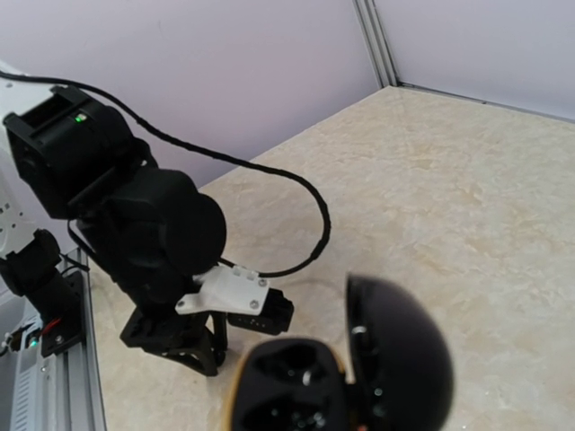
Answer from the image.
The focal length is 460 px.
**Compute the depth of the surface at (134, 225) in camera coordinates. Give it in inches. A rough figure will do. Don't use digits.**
Twelve inches

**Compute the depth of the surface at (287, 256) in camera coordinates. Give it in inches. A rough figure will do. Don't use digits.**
Twenty-three inches

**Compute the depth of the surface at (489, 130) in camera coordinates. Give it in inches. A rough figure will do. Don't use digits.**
Twenty-five inches

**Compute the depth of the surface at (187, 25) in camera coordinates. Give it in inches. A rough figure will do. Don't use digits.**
Thirty-one inches

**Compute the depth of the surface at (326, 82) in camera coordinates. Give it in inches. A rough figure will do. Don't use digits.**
Thirty-eight inches

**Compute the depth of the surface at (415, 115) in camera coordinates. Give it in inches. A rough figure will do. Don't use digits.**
Thirty-one inches

